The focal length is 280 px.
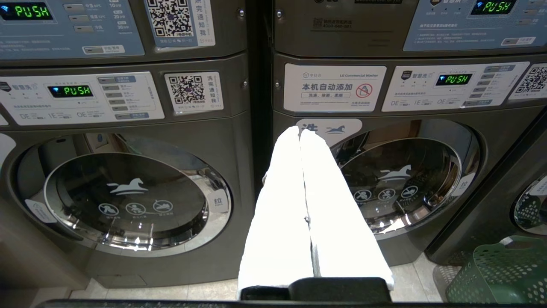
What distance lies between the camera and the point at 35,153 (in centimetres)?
61.6

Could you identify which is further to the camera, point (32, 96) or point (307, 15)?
point (32, 96)

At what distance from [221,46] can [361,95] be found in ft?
0.948

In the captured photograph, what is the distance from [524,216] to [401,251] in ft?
1.417

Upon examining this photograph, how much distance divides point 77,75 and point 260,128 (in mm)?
384

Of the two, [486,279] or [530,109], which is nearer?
[530,109]

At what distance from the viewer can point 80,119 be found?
54.3cm

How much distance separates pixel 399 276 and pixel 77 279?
1343 mm

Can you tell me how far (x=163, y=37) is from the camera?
0.458 meters

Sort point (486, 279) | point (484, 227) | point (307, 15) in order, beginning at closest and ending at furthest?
point (307, 15), point (484, 227), point (486, 279)

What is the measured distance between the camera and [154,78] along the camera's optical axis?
505 mm

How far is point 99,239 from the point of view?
0.872 m

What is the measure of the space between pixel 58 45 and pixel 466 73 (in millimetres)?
733

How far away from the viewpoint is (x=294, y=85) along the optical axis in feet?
1.804

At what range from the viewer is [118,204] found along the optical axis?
775mm

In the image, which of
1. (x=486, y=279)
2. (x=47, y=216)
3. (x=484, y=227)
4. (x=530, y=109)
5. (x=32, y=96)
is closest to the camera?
(x=32, y=96)

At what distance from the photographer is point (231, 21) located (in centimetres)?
46.7

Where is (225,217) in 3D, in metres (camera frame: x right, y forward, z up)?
(-0.150, 0.864, -0.186)

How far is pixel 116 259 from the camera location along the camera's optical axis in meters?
0.974

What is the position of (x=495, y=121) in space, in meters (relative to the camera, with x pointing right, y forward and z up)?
(0.527, 0.664, 0.086)

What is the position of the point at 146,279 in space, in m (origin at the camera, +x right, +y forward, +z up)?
(-0.509, 1.107, -0.486)

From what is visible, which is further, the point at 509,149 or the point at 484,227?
the point at 484,227

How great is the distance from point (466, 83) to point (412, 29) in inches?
7.62
